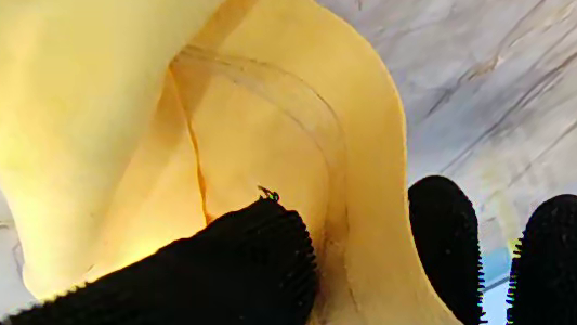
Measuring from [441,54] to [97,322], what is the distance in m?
0.100

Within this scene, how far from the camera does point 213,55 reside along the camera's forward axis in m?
0.108

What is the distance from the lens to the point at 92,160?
0.357ft

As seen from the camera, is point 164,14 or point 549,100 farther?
point 549,100

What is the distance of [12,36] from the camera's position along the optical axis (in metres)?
0.093

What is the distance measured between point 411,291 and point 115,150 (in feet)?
0.180

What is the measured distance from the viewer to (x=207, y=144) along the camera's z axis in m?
0.117

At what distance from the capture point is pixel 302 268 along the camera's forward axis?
89 millimetres

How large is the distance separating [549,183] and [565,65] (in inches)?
4.97

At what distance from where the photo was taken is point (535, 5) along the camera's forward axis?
0.431ft

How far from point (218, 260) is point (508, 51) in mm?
100

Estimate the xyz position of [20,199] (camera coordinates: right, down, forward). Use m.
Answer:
(-0.049, 0.008, 0.123)

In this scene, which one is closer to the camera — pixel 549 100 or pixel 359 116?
pixel 359 116

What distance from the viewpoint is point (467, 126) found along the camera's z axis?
18.3 cm

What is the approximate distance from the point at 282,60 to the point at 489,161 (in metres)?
0.140

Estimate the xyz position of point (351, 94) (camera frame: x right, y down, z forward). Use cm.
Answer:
(1.1, -1.1, 10.3)

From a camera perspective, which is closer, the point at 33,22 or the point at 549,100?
the point at 33,22

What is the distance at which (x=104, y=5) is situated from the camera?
8.8 cm

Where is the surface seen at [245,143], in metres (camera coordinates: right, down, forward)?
(-0.007, -0.003, 0.114)

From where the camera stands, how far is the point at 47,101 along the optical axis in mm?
100

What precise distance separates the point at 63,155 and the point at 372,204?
0.170 feet
